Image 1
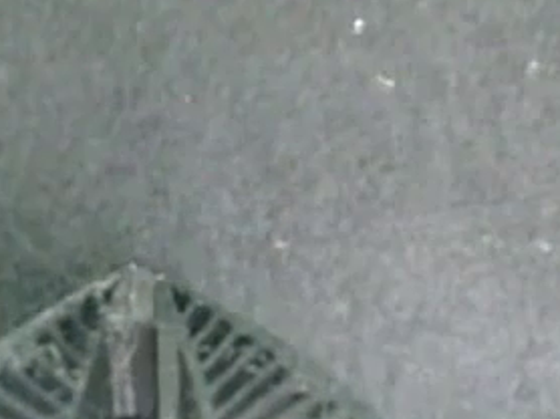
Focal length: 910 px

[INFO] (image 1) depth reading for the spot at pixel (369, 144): 135 millimetres
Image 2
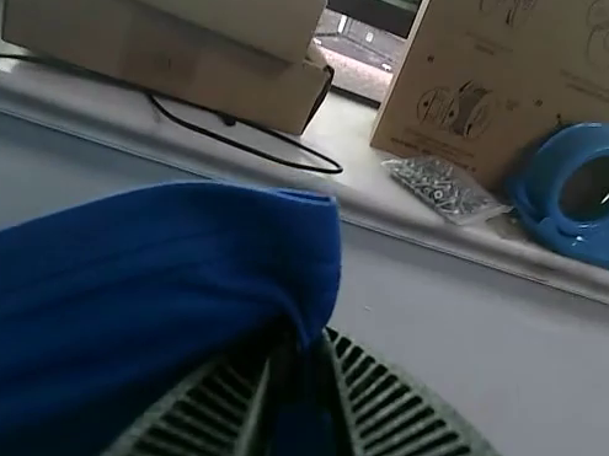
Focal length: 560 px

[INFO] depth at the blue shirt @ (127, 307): 128 millimetres
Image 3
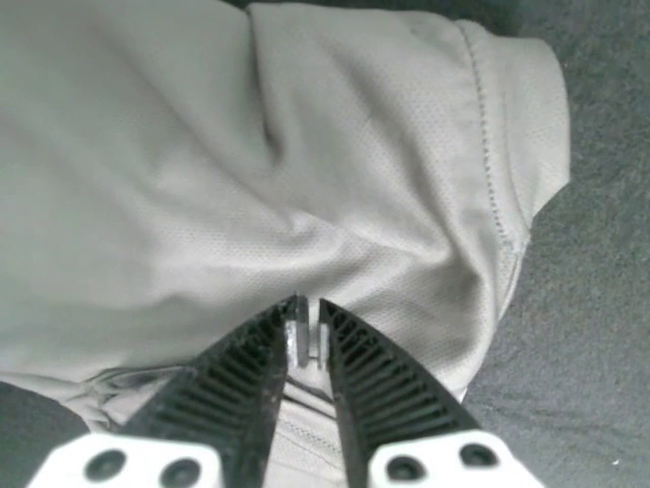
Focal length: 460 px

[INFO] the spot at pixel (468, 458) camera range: 78 millimetres
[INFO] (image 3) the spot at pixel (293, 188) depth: 151 millimetres
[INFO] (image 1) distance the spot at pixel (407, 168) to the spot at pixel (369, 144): 7 millimetres
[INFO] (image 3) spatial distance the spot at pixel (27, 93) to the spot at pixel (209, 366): 113 millimetres
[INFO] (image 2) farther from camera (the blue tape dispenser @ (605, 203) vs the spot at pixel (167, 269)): The blue tape dispenser @ (605, 203)
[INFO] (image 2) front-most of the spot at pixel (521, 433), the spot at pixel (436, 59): The spot at pixel (436, 59)
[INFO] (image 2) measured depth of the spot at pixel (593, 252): 412 millimetres
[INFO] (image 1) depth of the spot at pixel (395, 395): 136 millimetres
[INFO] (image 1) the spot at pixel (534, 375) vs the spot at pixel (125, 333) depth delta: 22 millimetres
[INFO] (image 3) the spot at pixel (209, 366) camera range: 100 millimetres
